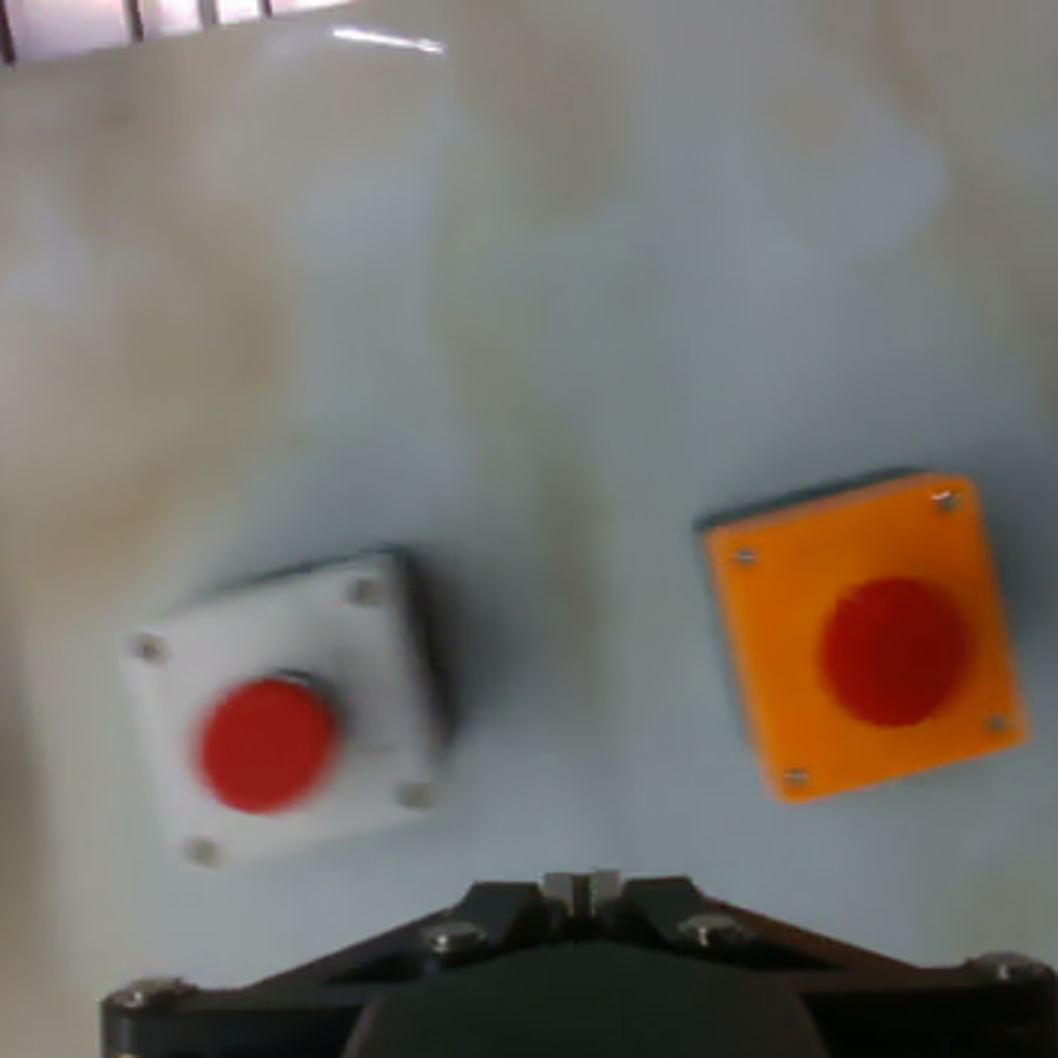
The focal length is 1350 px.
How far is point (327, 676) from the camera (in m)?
0.354
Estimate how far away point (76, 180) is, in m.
0.392
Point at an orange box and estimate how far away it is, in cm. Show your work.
Position in the image: (853, 566)
Opposite edges: (731, 666), (1000, 598)
Span in pixels = √((1000 - 731)² + (666 - 598)²) = 277 px
Physical span ≈ 7.2 cm
Distance from the camera = focal length · physical span / span in pixels = 1350 · 7.2 / 277 = 35.1 cm
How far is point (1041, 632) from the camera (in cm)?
41.7
